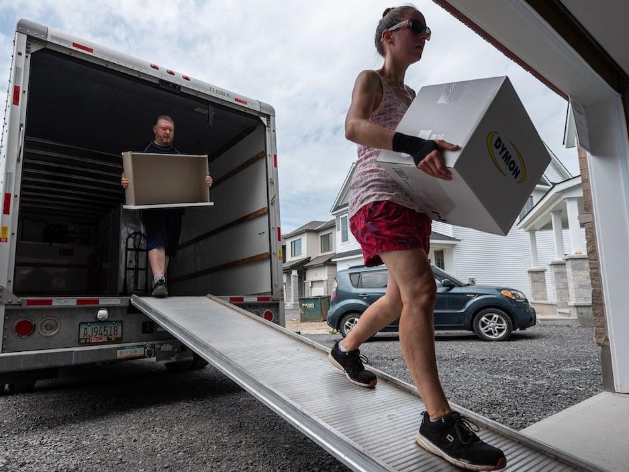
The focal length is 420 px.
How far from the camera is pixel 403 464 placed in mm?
1574

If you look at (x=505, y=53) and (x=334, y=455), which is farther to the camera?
(x=505, y=53)

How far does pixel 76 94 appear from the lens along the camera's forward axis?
4.41 meters

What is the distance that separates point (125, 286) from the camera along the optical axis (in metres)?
5.60

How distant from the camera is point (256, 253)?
452 cm

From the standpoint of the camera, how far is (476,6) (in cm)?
215

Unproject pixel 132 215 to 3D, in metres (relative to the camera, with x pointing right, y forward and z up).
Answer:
(-2.70, 5.96, 0.31)

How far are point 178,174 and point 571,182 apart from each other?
488 inches

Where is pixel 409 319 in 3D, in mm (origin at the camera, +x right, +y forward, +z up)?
(388, 1762, -344)

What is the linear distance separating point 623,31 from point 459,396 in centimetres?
289

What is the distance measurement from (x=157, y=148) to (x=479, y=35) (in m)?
3.06

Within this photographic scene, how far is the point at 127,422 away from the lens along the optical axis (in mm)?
2944

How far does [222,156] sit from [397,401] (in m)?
4.27

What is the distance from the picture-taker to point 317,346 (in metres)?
2.88

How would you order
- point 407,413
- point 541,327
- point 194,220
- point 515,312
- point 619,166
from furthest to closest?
point 541,327
point 515,312
point 194,220
point 619,166
point 407,413

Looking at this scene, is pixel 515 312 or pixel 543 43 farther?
pixel 515 312

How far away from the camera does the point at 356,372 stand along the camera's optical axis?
2.34 m

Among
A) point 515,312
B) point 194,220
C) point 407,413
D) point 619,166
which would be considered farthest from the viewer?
point 515,312

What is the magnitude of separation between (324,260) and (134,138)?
20440 mm

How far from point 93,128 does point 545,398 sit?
19.4 feet

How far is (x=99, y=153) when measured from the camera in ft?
19.9

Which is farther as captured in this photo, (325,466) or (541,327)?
(541,327)

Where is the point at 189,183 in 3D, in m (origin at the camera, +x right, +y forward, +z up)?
(-1.26, 4.10, 0.53)
